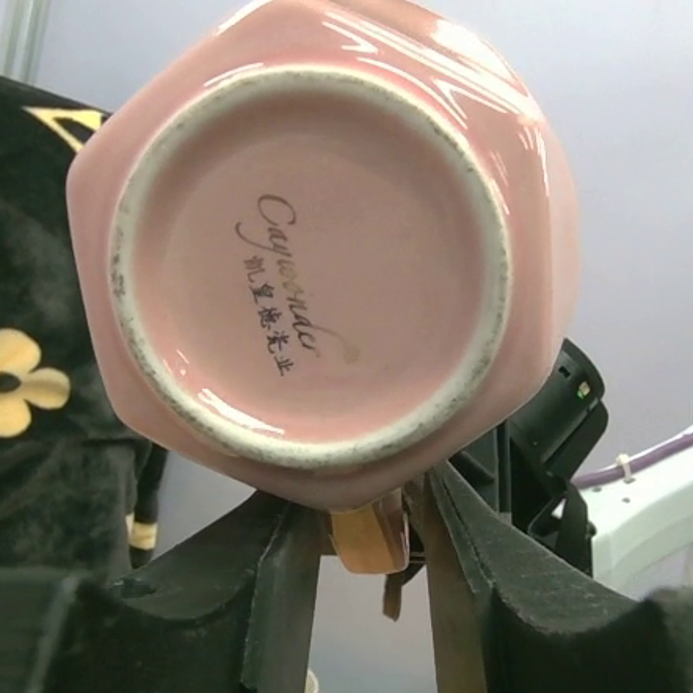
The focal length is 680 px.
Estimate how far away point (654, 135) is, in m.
0.745
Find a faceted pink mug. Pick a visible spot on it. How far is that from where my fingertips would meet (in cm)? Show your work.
Where the fingertips would meet: at (373, 467), depth ~ 14.9 cm
Faceted pink mug: at (322, 187), depth ~ 8.9 cm
Ahead = object depth - fingertip depth = 8.9 - 14.9 = -6.0 cm
Right of the fingertips ~ -0.7 cm
Down from the fingertips ~ -4.4 cm
Total distance = sqrt(ahead**2 + right**2 + down**2) = sqrt((-6.0)**2 + (-0.7)**2 + (-4.4)**2) = 7.5 cm
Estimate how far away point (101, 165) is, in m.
0.089
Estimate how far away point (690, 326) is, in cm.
76.6
